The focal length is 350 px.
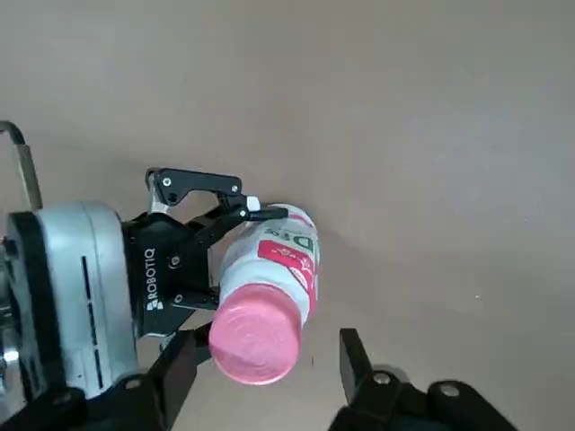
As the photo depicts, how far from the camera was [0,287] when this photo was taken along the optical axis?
0.471 ft

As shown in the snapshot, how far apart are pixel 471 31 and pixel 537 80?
0.074 m

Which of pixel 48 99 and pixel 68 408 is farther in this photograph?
pixel 48 99

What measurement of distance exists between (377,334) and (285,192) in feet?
0.567

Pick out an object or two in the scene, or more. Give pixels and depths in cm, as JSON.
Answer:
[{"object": "pink cap", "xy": [254, 345], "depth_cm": 14.2}]

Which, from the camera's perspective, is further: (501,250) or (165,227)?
(501,250)

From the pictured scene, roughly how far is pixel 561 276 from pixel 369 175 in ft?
0.699

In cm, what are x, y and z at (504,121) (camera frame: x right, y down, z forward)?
(19.7, -8.7, 31.5)

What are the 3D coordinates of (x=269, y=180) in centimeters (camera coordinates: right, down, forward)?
(-1.8, -3.5, 33.3)

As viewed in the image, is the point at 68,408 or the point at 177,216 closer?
the point at 68,408

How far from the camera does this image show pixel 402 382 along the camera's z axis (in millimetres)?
101

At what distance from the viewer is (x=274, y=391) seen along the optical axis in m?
0.371

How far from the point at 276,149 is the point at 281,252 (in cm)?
16.0

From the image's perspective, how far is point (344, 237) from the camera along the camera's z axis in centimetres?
33.9

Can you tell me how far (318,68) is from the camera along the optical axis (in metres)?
0.315

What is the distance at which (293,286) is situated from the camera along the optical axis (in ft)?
0.558

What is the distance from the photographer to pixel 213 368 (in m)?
0.369

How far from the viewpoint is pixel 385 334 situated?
354 millimetres
